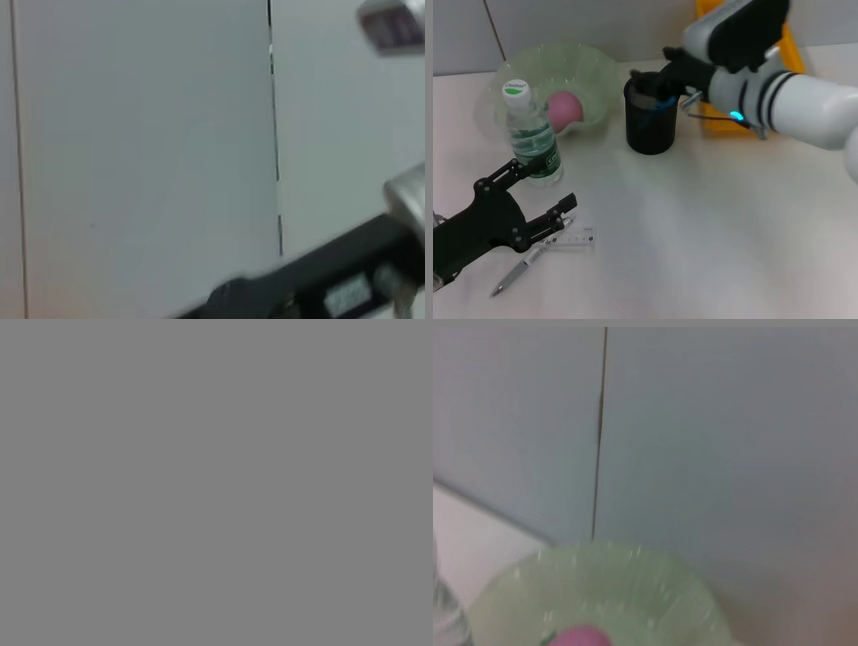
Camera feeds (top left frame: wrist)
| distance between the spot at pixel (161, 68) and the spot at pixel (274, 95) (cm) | 21.8 |
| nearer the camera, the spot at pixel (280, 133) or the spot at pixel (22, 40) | spot at pixel (22, 40) |
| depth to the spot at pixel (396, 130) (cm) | 89.4 |
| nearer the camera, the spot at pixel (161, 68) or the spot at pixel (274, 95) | spot at pixel (161, 68) |
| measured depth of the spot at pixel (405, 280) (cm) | 39.8 |
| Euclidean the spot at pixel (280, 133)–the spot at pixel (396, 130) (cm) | 12.6 |
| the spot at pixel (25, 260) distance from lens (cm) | 60.7 |
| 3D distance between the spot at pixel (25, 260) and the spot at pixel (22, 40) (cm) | 15.3 |
